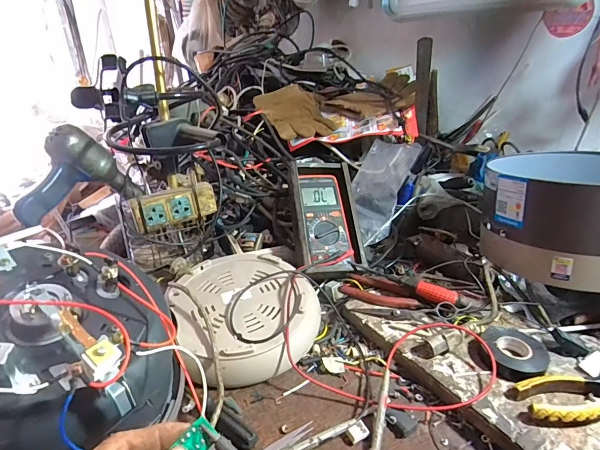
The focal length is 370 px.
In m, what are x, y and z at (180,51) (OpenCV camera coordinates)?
(-0.548, -0.797, 1.705)

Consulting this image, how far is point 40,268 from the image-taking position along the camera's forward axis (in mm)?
320

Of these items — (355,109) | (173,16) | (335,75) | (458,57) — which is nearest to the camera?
(355,109)

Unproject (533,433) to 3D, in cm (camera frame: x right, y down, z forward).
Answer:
(23.3, 20.8, 37.0)

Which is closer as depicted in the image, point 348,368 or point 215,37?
point 348,368

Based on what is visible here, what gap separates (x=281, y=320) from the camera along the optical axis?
48.2 cm

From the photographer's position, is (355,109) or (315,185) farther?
(355,109)

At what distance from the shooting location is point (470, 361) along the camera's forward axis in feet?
1.474

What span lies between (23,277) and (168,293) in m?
0.228

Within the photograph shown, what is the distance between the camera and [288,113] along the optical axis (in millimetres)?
890

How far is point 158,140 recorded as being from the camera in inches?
23.30

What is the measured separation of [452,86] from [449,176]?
0.335 meters

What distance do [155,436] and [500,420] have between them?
336 mm

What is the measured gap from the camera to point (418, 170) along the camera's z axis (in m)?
0.694

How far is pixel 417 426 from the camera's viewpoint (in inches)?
15.90

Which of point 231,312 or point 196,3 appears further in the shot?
point 196,3

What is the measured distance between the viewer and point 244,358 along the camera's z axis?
434mm

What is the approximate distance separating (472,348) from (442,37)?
2.715ft

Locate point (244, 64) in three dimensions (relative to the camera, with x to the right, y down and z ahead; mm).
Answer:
(-159, -456, 1052)

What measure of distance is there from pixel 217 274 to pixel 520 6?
78.4cm

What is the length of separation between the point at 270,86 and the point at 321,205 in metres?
0.657

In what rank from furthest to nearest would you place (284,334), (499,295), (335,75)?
1. (335,75)
2. (499,295)
3. (284,334)

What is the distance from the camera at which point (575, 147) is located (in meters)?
0.791
